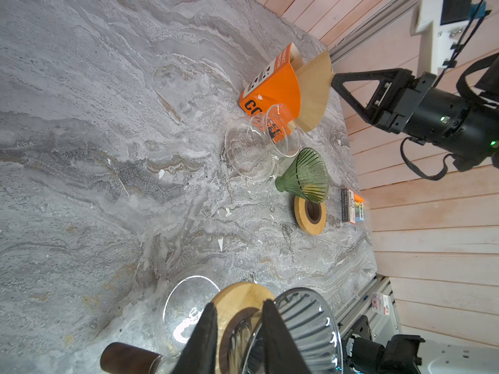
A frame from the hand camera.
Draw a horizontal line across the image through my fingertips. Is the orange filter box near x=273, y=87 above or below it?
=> The orange filter box near x=273, y=87 appears above the fingertips in the image.
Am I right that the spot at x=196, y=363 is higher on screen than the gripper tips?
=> No.
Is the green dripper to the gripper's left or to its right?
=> Hmm, right.
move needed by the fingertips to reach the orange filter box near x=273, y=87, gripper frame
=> The move is 2.4 inches to the right, 3.0 inches up and 12.8 inches forward.
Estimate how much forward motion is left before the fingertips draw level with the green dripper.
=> I'd say 12.5 inches.
